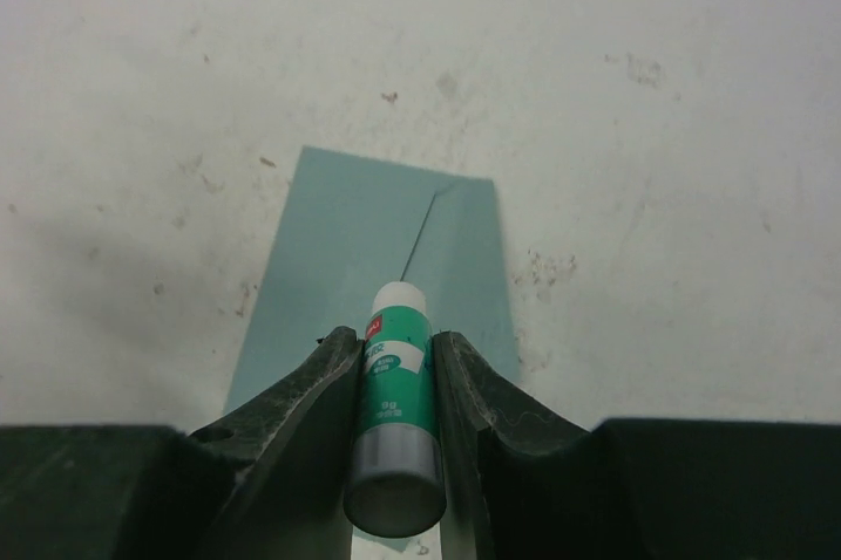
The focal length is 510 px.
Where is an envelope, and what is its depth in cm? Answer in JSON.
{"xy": [360, 202], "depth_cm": 32.5}
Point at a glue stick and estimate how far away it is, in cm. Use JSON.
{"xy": [394, 492], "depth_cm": 9.4}
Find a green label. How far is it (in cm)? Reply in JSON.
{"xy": [398, 381], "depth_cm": 11.4}
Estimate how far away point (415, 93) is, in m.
0.334
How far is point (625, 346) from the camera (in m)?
0.286
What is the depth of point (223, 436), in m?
0.072
